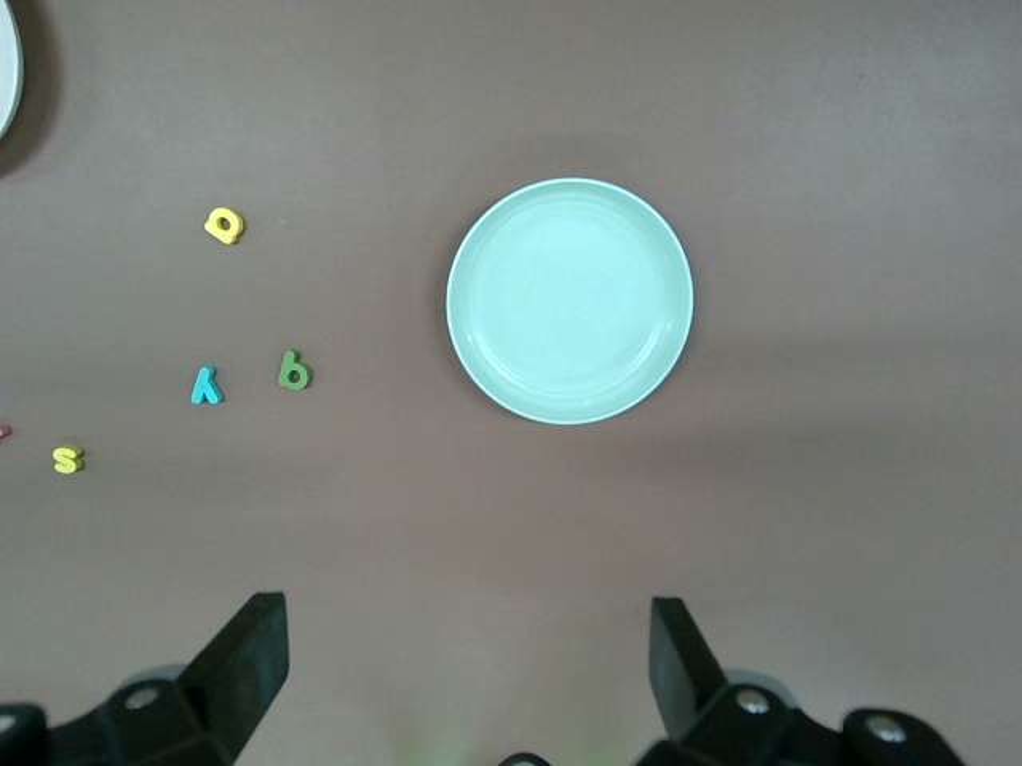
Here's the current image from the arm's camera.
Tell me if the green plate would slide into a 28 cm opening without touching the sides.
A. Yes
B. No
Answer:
A
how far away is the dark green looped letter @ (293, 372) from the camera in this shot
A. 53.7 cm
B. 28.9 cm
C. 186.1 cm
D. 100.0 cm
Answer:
A
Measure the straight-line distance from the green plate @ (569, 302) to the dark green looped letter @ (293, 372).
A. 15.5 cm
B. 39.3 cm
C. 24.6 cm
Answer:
C
